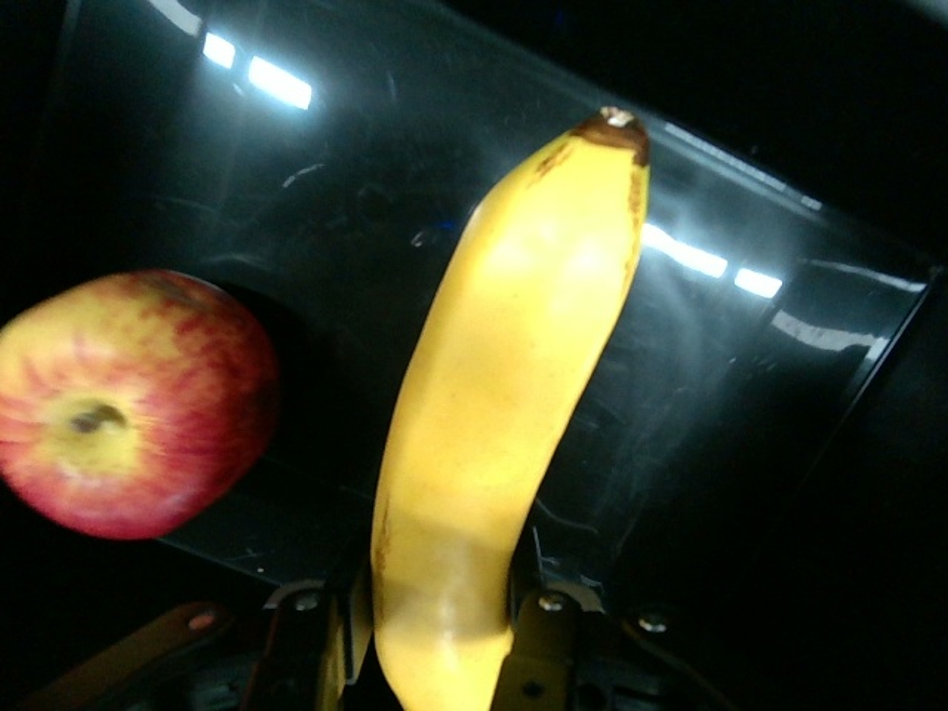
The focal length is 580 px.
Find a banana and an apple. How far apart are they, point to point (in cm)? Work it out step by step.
Banana: pixel (531, 295), depth ≈ 11.2 cm
Apple: pixel (139, 385), depth ≈ 13.8 cm
Offset in the image plane ≈ 9.4 cm
Depth offset = 13.8 − 11.2 = 2.6 cm
Distance = √(offset in the image plane² + depth offset²) = √(9.4² + 2.6²) = 9.8 cm
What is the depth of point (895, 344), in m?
0.206
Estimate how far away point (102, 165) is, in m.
0.188
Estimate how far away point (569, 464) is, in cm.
21.7
